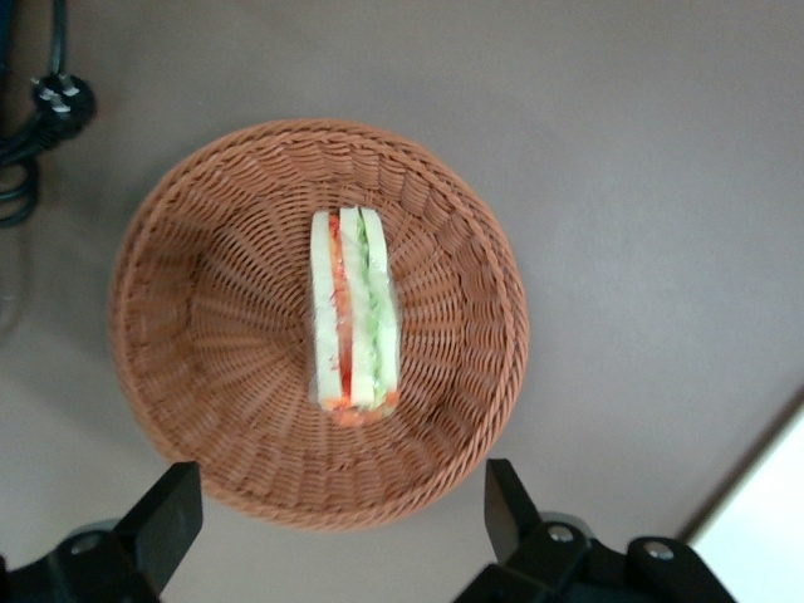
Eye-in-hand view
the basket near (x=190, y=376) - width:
28.9 cm
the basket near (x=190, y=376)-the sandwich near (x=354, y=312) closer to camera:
The sandwich
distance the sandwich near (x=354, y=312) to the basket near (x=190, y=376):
15.7 cm
